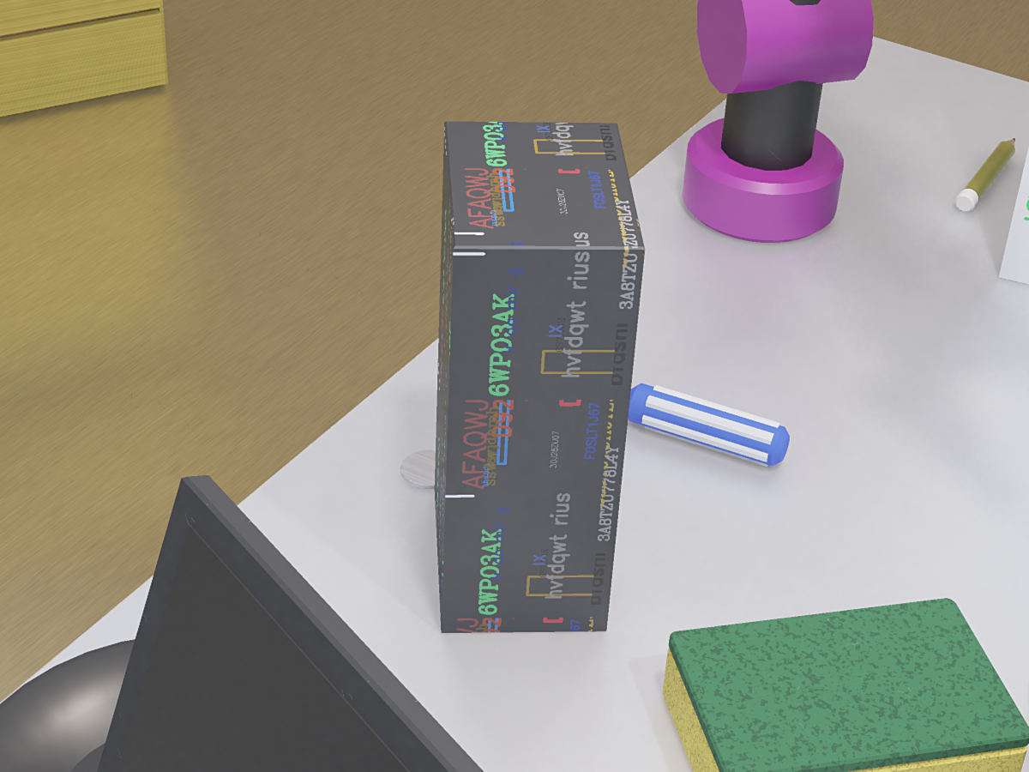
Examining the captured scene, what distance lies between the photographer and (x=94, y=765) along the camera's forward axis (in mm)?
677

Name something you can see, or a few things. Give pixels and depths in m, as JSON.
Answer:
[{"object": "pen", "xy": [985, 176], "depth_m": 1.035}, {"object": "box", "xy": [532, 372], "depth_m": 0.673}]

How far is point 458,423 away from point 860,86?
0.540m

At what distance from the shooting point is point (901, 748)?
2.180 ft

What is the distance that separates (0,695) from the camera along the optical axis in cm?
183.4

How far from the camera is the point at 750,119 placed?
966 millimetres

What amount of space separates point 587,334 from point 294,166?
205.0cm

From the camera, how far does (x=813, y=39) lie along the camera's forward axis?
3.056ft

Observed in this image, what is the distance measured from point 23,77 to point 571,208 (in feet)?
7.226

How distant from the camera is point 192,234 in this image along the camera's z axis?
2.513m

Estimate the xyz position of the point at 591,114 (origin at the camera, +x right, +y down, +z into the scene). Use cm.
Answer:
(11.3, -39.9, 283.1)

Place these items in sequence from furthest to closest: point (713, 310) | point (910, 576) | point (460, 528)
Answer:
point (713, 310)
point (910, 576)
point (460, 528)

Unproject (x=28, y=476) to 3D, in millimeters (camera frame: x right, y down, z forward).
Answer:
(-530, 99, 2099)

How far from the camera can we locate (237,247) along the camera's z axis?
2.493 m

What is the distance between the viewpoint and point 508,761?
27.29 inches

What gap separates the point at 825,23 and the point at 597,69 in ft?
6.697

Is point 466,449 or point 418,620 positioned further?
point 418,620

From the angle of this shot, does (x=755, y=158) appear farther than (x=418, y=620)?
Yes
